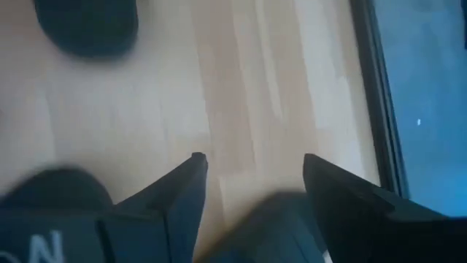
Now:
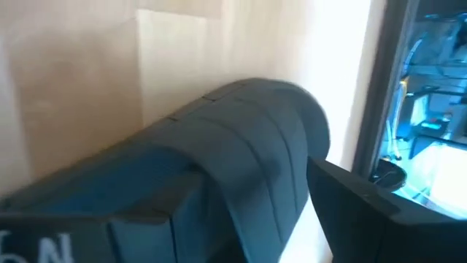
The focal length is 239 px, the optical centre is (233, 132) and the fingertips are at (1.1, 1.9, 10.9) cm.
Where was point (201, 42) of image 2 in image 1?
[247, 181]
